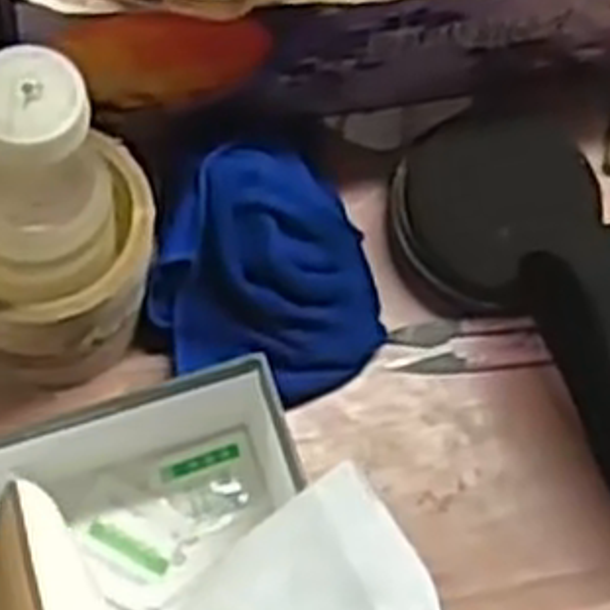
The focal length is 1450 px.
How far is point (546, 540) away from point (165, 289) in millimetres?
192

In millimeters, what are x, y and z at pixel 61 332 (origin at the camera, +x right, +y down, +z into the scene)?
(-96, 11, 572)

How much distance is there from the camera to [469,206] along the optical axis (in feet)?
2.12

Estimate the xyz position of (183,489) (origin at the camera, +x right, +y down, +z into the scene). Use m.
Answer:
(-0.051, 0.076, 0.617)

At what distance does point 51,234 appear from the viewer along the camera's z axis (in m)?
0.54

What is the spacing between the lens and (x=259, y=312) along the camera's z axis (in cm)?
61.2

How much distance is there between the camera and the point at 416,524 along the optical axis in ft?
2.05

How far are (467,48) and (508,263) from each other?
96mm

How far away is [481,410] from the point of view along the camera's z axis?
0.64 m

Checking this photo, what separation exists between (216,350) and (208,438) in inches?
1.50

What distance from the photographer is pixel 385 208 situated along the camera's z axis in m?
0.67

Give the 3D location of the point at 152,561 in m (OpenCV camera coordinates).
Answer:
(-0.062, 0.103, 0.599)

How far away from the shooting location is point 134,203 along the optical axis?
0.58 m

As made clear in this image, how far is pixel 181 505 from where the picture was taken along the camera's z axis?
61.3cm

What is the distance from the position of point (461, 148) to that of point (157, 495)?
0.20m

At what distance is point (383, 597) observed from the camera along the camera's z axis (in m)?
0.47

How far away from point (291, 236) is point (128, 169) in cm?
8.1
